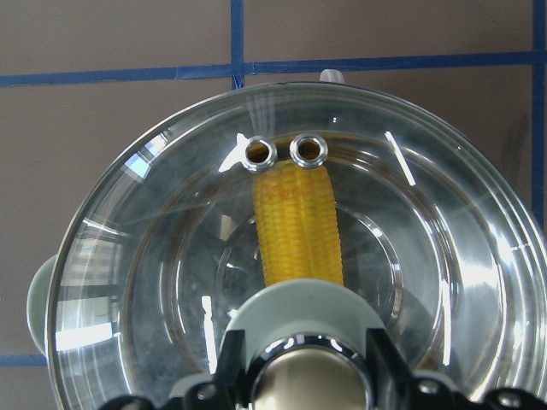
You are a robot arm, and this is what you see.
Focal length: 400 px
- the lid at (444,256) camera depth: 10.1 in
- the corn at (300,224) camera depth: 9.0 in
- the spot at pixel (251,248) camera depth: 11.5 in
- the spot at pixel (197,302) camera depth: 11.0 in
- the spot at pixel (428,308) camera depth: 10.6 in
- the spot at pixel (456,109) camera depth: 12.5 in
